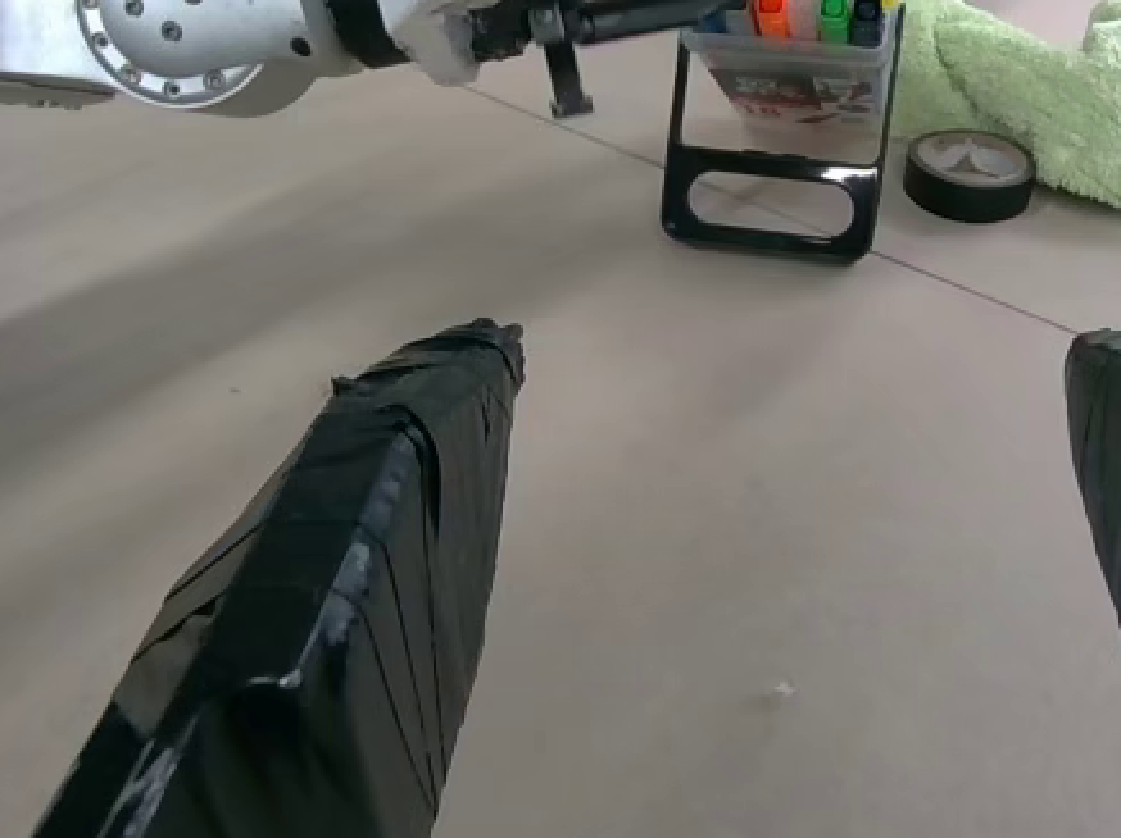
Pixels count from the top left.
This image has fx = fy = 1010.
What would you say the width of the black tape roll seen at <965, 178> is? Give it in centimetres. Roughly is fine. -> 5cm
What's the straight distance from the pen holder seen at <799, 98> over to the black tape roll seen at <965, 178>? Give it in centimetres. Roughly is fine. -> 7cm
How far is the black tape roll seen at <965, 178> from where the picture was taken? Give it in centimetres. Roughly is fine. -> 37cm
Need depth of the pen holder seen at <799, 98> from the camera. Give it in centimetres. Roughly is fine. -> 37cm
